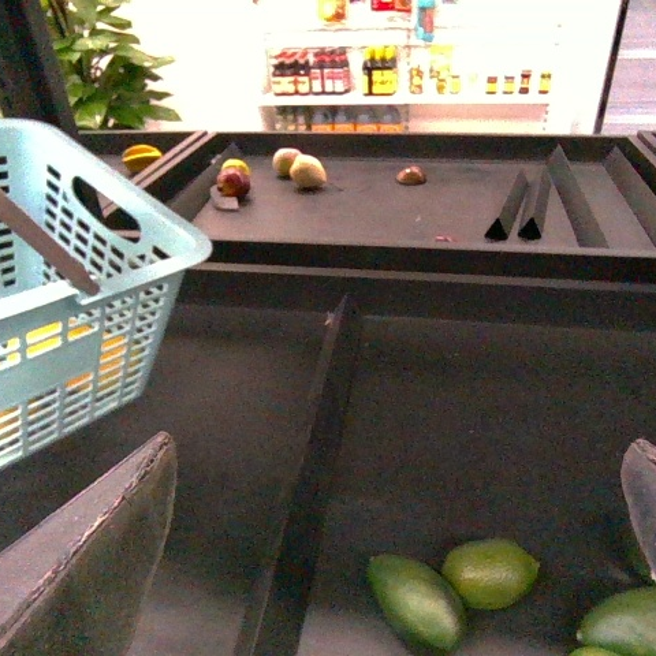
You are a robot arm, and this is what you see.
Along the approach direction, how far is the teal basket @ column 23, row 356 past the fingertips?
8.9 inches
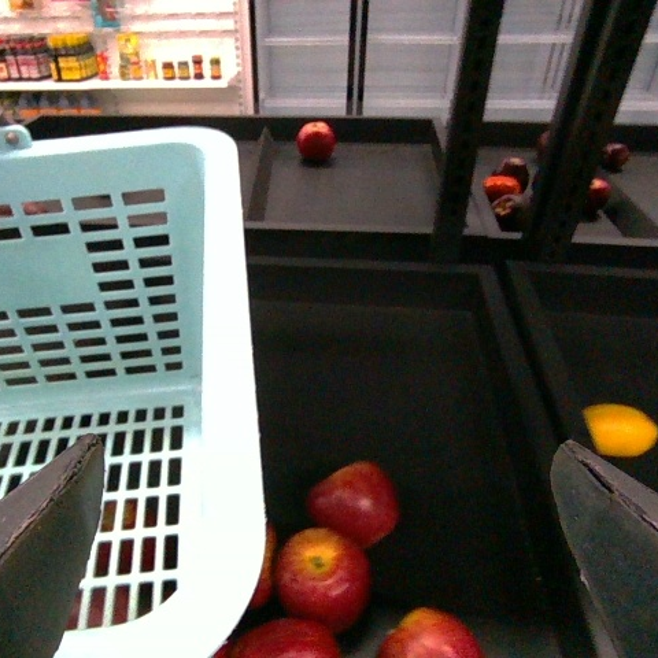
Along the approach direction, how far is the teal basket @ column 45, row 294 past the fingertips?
9.6 inches
